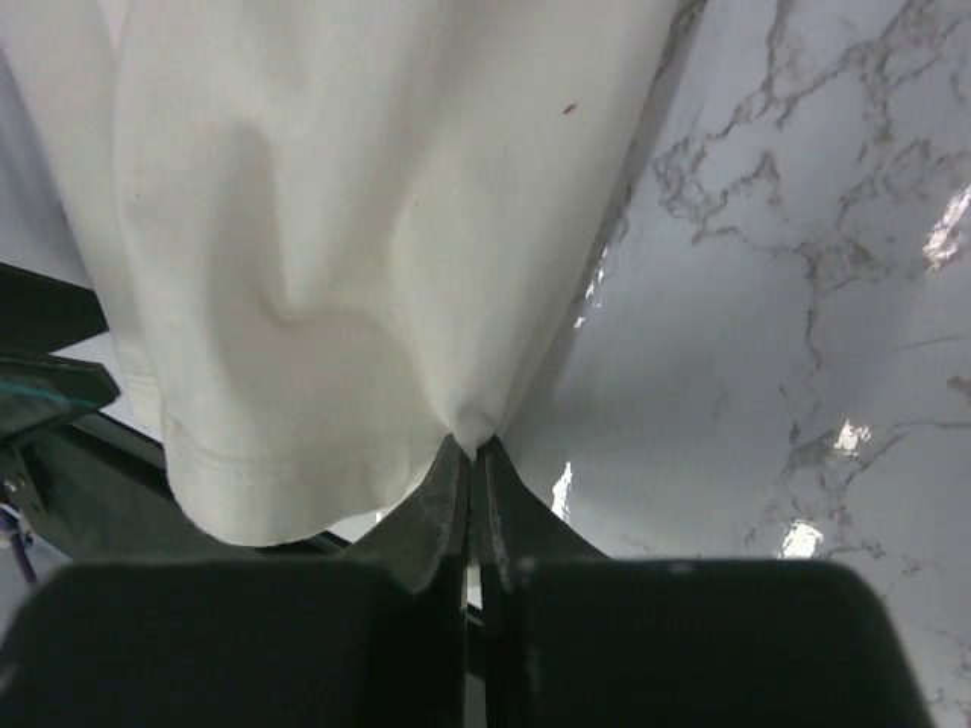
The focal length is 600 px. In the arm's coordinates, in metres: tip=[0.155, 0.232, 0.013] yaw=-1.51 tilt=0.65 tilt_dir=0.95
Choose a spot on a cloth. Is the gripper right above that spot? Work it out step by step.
Cloth: pixel (336, 203)
Spot straight below the gripper: (484, 439)
Offset right in the picture ≈ -0.037 m
Offset up in the picture ≈ 0.056 m
Picture right, in the arm's axes = (cos(yaw), sin(yaw)) = (cos(-1.51), sin(-1.51)) = (0.061, -0.998)
Picture up, in the arm's axes = (-sin(yaw), cos(yaw)) = (0.998, 0.061)
Move = offset right × picture right + offset up × picture up = -0.037 × (0.061, -0.998) + 0.056 × (0.998, 0.061) = (0.054, 0.040) m
New position = tip + move = (0.155, 0.232) + (0.054, 0.040) = (0.209, 0.272) m
Distance to move = √(0.054² + 0.040²) = 0.067 m
Lined up (within 0.02 m)? 0.067 ≥ 0.02, so no
